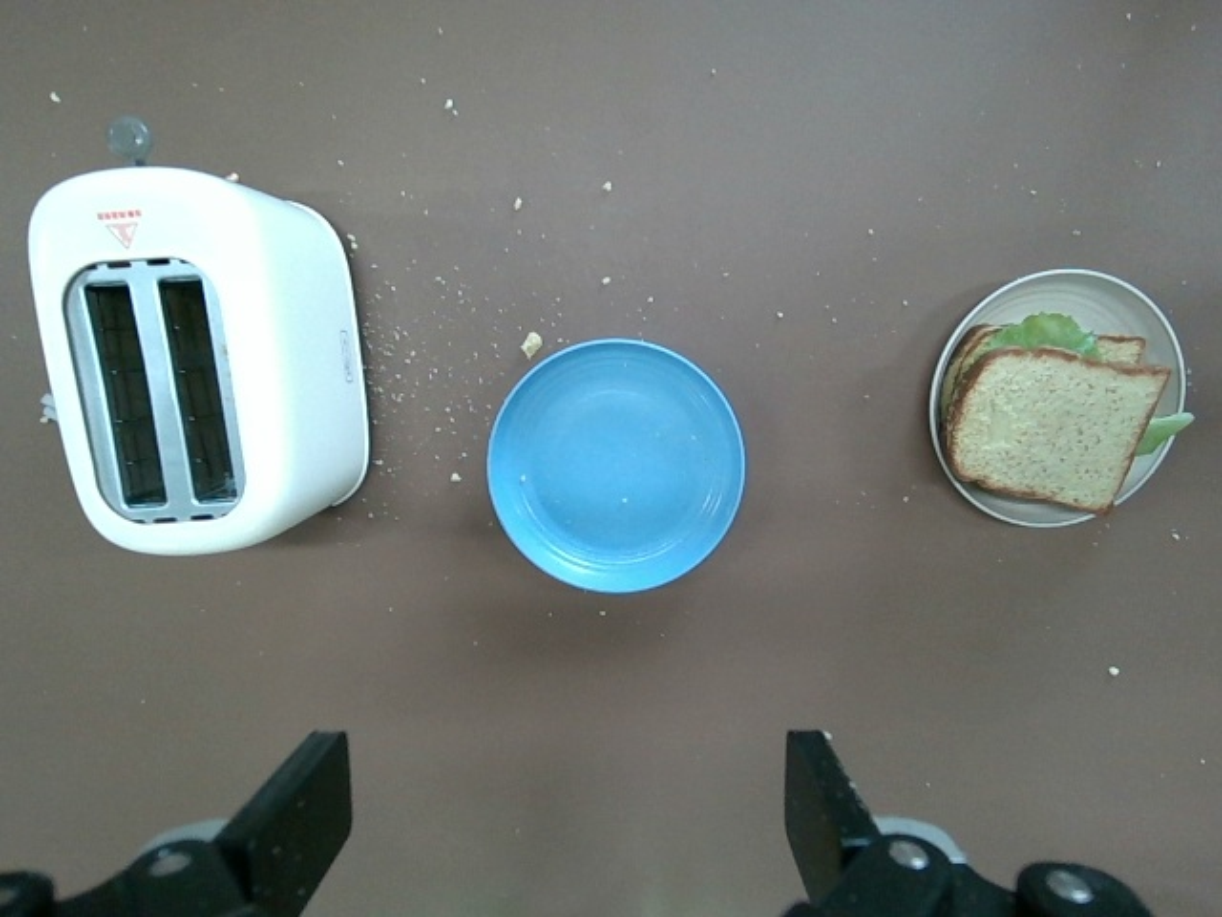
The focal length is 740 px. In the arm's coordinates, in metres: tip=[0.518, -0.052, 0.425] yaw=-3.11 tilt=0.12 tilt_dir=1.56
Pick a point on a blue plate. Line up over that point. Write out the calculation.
Blue plate: pixel (617, 459)
Spot straight below the gripper: (606, 436)
Gap right in the image ≈ 0.008 m
Gap up in the image ≈ -0.018 m
Image right, in the arm's axes = (cos(yaw), sin(yaw)) = (cos(-3.11), sin(-3.11)) = (-1.000, -0.032)
Image up, in the arm's axes = (-sin(yaw), cos(yaw)) = (0.032, -1.000)
Move = gap right * image right + gap up * image up = 0.008 * (-1.000, -0.032) + (-0.018) * (0.032, -1.000) = (-0.009, 0.018) m
Goal = tip + move = (0.518, -0.052) + (-0.009, 0.018) = (0.509, -0.034) m
Length of the move = sqrt((-0.009)^2 + 0.018^2) = 0.02012 m
Lined up before moving (within 0.02 m)? 0.02012 >= 0.02, so no
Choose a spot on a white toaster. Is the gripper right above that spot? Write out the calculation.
White toaster: pixel (193, 295)
Spot straight below the gripper: (606, 436)
Gap right in the image ≈ -0.240 m
Gap up in the image ≈ 0.112 m
Image right, in the arm's axes = (cos(yaw), sin(yaw)) = (cos(-3.11), sin(-3.11)) = (-1.000, -0.032)
Image up, in the arm's axes = (-sin(yaw), cos(yaw)) = (0.032, -1.000)
Move = gap right * image right + gap up * image up = -0.240 * (-1.000, -0.032) + 0.112 * (0.032, -1.000) = (0.244, -0.104) m
Goal = tip + move = (0.518, -0.052) + (0.244, -0.104) = (0.762, -0.156) m
Length of the move = sqrt(0.244^2 + (-0.104)^2) = 0.265 m
Lined up (within 0.02 m)? 0.265 >= 0.02, so no
